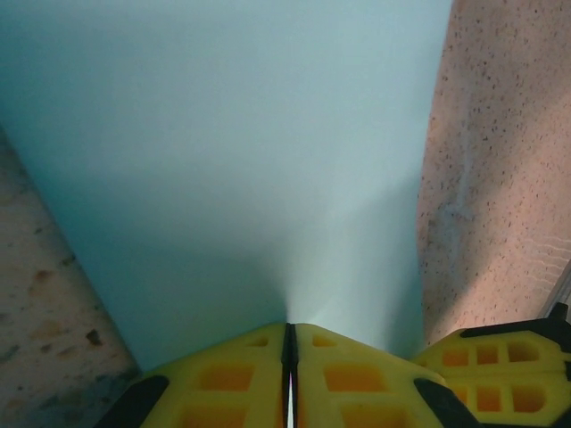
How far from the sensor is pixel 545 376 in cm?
11.4

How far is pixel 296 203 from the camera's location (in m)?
0.085

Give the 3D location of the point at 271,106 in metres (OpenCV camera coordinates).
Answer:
(-0.003, -0.023, 0.074)

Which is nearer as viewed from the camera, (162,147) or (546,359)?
(162,147)

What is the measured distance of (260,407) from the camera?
0.056 meters

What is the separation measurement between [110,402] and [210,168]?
0.049 meters

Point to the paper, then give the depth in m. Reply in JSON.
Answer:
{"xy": [232, 152], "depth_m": 0.070}

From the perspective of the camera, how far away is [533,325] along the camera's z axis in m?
0.133

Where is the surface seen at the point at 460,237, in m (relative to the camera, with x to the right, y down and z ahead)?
(0.083, 0.011, 0.164)

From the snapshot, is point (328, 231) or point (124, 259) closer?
point (124, 259)

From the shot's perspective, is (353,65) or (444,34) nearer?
(353,65)

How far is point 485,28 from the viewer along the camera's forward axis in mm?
135

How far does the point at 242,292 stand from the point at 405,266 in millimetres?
72

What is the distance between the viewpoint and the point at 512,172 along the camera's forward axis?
19.4cm

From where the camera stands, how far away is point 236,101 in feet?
0.224

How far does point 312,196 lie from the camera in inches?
3.46

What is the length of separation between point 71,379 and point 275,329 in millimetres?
42

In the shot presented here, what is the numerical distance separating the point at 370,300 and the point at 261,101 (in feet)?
0.256
